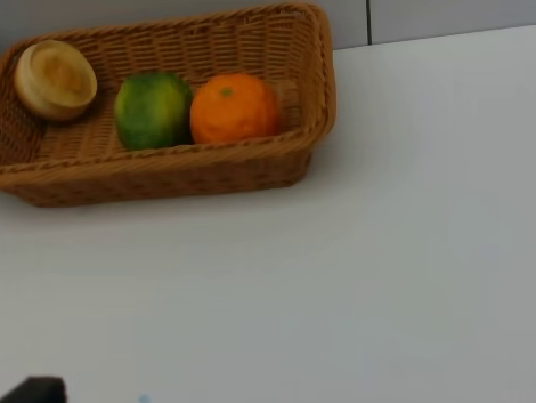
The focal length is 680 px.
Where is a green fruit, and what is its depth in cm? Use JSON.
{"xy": [152, 101], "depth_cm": 54.2}
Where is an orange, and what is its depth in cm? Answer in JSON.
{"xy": [236, 106], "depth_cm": 52.5}
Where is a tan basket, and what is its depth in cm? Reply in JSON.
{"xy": [48, 163], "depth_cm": 51.4}
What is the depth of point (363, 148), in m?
0.576
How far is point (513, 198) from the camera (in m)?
0.514
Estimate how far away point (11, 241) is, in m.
0.558
